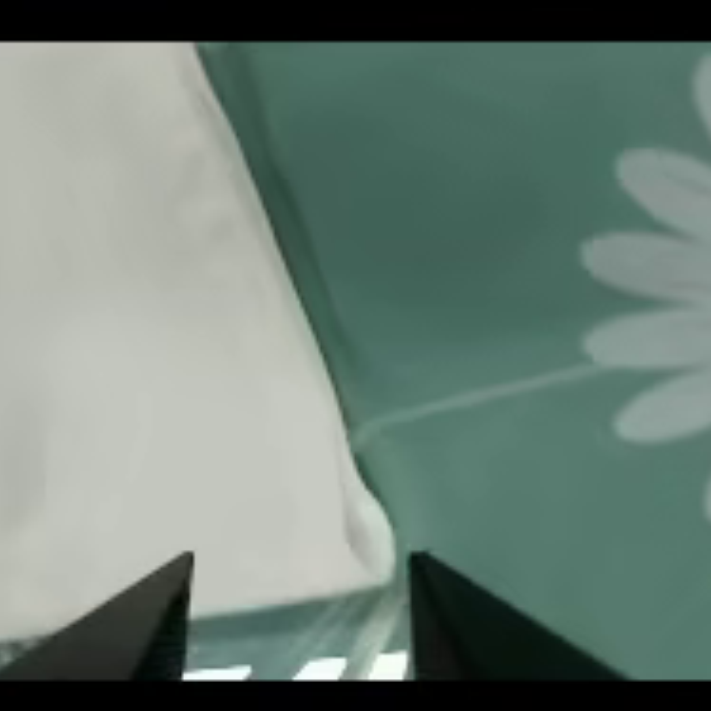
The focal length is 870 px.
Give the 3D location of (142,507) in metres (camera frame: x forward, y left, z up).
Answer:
(0.279, 0.070, -0.050)

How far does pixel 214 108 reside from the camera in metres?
0.23

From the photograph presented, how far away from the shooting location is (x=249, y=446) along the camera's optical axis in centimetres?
25.5

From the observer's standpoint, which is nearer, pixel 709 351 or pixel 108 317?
pixel 709 351

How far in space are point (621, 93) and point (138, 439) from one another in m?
0.17

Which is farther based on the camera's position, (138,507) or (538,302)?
(138,507)

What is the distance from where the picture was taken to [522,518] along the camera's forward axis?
0.22m

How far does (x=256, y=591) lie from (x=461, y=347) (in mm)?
110

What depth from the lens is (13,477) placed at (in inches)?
12.06

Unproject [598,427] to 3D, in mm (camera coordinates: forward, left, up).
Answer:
(205, -56, -17)

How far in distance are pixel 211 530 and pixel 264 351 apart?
2.57 inches

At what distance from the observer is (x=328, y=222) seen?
0.731ft

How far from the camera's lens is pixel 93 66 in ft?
0.80

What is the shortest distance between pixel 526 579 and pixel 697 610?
4.0 cm

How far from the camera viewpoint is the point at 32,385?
0.945 ft

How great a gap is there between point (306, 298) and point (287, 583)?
0.301 feet

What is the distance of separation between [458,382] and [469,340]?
11mm

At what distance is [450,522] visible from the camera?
0.757 ft

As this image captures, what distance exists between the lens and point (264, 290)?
23.7 centimetres

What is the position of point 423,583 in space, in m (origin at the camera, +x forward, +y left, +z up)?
(0.179, -0.014, -0.047)
